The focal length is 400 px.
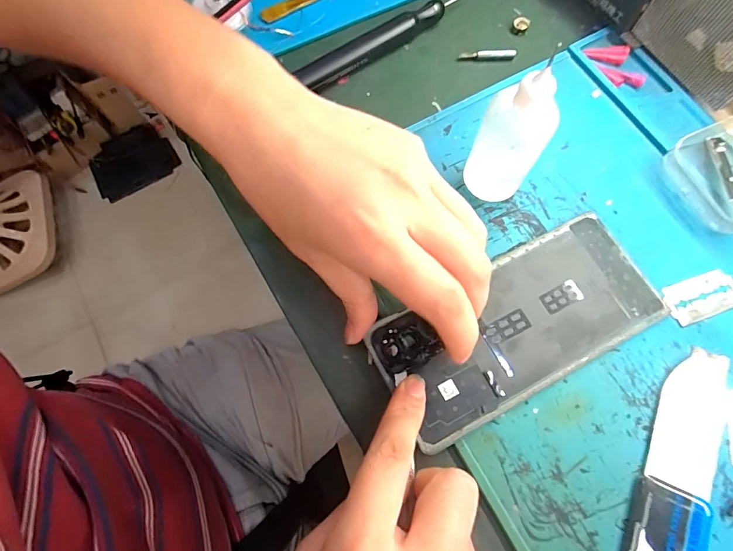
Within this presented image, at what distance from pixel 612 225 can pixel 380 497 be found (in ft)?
0.665

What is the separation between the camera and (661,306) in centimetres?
22.4

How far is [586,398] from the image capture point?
0.211 m

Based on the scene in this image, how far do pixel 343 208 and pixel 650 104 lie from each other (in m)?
0.238

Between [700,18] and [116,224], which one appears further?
[116,224]

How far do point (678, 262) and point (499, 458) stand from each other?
0.154 meters

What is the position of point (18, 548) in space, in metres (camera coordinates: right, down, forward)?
(-0.201, 0.157, 0.231)

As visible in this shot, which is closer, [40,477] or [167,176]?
[40,477]

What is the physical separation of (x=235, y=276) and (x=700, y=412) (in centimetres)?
105.7

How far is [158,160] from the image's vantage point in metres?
1.145

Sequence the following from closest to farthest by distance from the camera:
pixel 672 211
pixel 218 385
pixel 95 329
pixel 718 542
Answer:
pixel 718 542 < pixel 672 211 < pixel 218 385 < pixel 95 329

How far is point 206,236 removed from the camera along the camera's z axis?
113.7 cm

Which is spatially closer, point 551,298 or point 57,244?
point 551,298

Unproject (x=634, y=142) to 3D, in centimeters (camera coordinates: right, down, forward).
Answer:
(17.2, -8.6, 25.8)

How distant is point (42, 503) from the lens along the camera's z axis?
247 mm

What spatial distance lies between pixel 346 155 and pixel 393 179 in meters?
0.022

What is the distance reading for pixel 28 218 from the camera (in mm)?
997

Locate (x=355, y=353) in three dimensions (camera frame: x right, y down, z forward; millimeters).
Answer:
(-6, 43, 223)

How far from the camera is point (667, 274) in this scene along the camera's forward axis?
23.0cm

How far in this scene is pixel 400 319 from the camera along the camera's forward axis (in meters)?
0.223

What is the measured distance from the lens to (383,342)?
21.7 centimetres

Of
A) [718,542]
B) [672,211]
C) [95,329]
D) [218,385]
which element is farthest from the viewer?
[95,329]

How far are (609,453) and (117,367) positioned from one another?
48.9cm
